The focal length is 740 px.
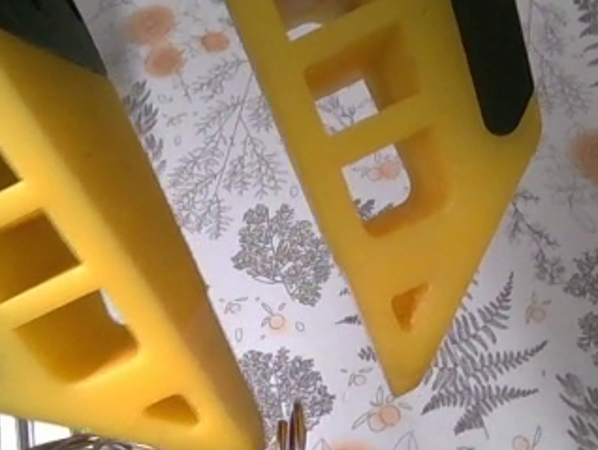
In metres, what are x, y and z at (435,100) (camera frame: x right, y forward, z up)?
(0.014, 0.078, 0.013)

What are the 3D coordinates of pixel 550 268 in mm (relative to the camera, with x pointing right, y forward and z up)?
(142, 418, -25)

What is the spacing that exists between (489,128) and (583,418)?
0.34 metres

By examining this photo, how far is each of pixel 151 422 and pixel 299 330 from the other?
1.083 ft

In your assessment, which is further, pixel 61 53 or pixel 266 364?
pixel 266 364

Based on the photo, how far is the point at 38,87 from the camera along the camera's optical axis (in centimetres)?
7.7

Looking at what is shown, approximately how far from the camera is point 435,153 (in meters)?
0.08

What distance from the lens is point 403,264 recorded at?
0.278 feet

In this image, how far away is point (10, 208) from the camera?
0.07m

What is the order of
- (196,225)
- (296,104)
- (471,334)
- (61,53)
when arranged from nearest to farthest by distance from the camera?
(296,104)
(61,53)
(471,334)
(196,225)

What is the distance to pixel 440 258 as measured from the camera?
86mm

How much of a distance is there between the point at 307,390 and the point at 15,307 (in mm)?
330

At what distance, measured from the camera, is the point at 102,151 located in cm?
9.1

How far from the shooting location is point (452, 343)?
40.1 cm

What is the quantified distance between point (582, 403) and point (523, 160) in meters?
0.33

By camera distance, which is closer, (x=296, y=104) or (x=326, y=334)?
(x=296, y=104)

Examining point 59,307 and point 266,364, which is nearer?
point 59,307

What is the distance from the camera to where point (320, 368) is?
40.0cm

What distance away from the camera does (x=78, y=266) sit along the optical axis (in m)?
0.08

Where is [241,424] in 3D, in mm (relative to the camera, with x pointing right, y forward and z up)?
(-7, 89, -25)

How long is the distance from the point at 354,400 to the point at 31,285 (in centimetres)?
32.6

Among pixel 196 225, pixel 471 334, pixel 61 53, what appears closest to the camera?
pixel 61 53

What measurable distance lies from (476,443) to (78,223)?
0.34 meters
